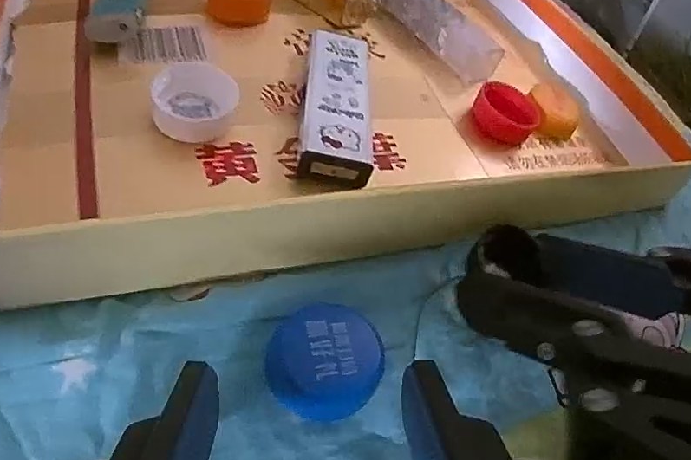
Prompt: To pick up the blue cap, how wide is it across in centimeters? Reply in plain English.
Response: The blue cap measures 2.9 cm across.

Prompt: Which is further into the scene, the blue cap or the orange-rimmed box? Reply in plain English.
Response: Of the two, the blue cap and the orange-rimmed box, the farther is the orange-rimmed box.

